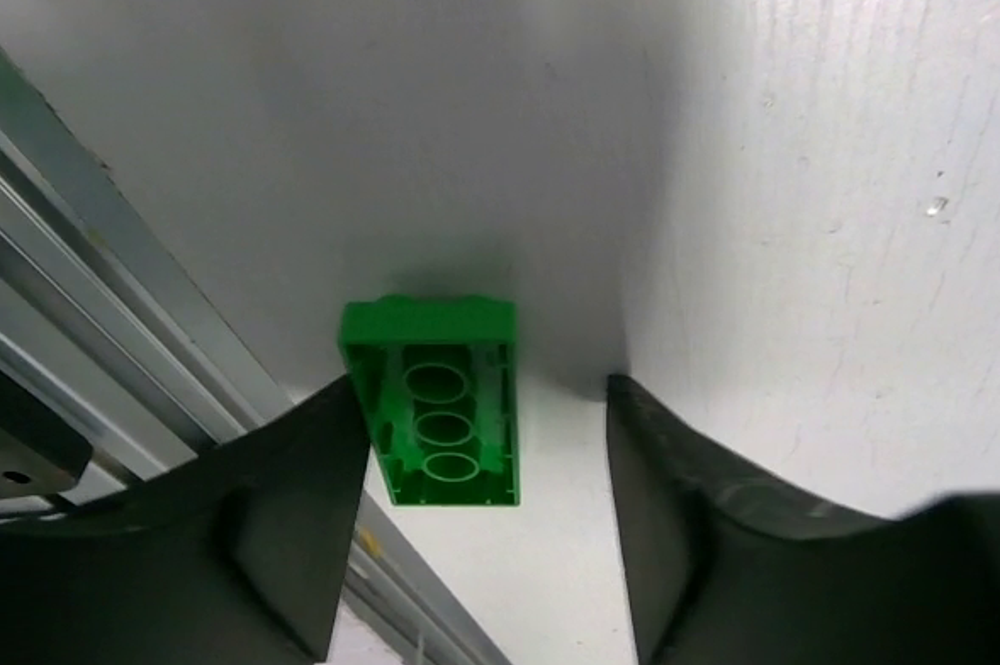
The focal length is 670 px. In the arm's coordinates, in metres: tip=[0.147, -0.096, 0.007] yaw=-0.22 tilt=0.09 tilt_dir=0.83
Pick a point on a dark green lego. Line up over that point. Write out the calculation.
Dark green lego: pixel (435, 401)
Going straight down, the gripper lands at: (486, 388)
Offset right in the image ≈ -0.009 m
Offset up in the image ≈ 0.014 m
Image right, in the arm's axes = (cos(yaw), sin(yaw)) = (cos(-0.22), sin(-0.22)) = (0.976, -0.218)
Image up, in the arm's axes = (-sin(yaw), cos(yaw)) = (0.218, 0.976)
Move = offset right × image right + offset up × image up = -0.009 × (0.976, -0.218) + 0.014 × (0.218, 0.976) = (-0.006, 0.016) m
Goal = tip + move = (0.147, -0.096) + (-0.006, 0.016) = (0.141, -0.080) m
Length of the move = √((-0.006)² + 0.016²) = 0.017 m
Already lined up (within 0.02 m)? 0.017 < 0.02, so yes
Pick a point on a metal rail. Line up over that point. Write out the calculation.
Metal rail: pixel (82, 273)
Going straight down, the gripper lands at: (486, 388)
Offset right in the image ≈ -0.084 m
Offset up in the image ≈ 0.026 m
Image right, in the arm's axes = (cos(yaw), sin(yaw)) = (cos(-0.22), sin(-0.22)) = (0.976, -0.218)
Image up, in the arm's axes = (-sin(yaw), cos(yaw)) = (0.218, 0.976)
Move = offset right × image right + offset up × image up = -0.084 × (0.976, -0.218) + 0.026 × (0.218, 0.976) = (-0.076, 0.044) m
Goal = tip + move = (0.147, -0.096) + (-0.076, 0.044) = (0.071, -0.052) m
Length of the move = √((-0.076)² + 0.044²) = 0.088 m
Already lined up (within 0.02 m)? 0.088 ≥ 0.02, so no
